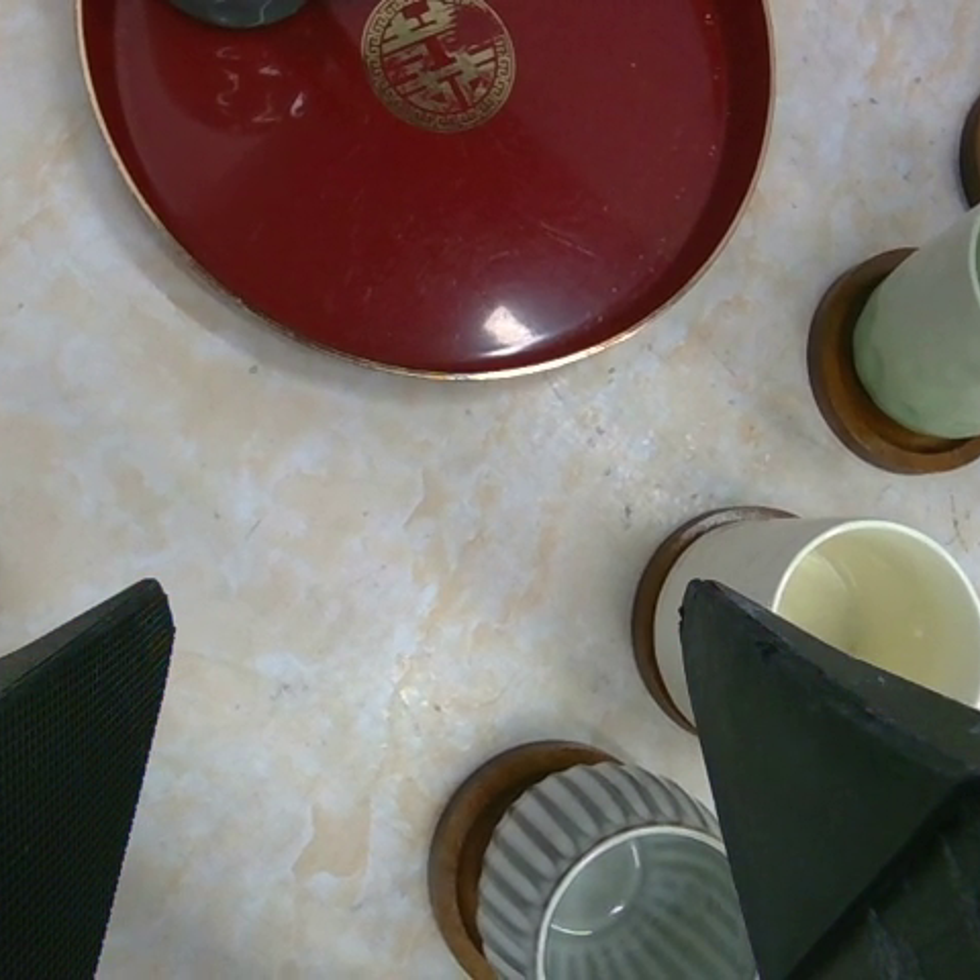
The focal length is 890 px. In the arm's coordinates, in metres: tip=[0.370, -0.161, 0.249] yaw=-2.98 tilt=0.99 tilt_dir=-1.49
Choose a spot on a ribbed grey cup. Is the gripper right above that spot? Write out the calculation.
Ribbed grey cup: at (599, 807)
Where the gripper would land: (352, 598)
Gap right in the image ≈ 0.085 m
Gap up in the image ≈ -0.073 m
Image right, in the arm's axes = (cos(yaw), sin(yaw)) = (cos(-2.98), sin(-2.98)) = (-0.987, -0.161)
Image up, in the arm's axes = (-sin(yaw), cos(yaw)) = (0.161, -0.987)
Move = gap right × image right + gap up × image up = 0.085 × (-0.987, -0.161) + (-0.073) × (0.161, -0.987) = (-0.096, 0.058) m
New position = tip + move = (0.370, -0.161) + (-0.096, 0.058) = (0.274, -0.103) m
Distance to move = √((-0.096)² + 0.058²) = 0.112 m
Lined up (within 0.02 m)? 0.112 ≥ 0.02, so no
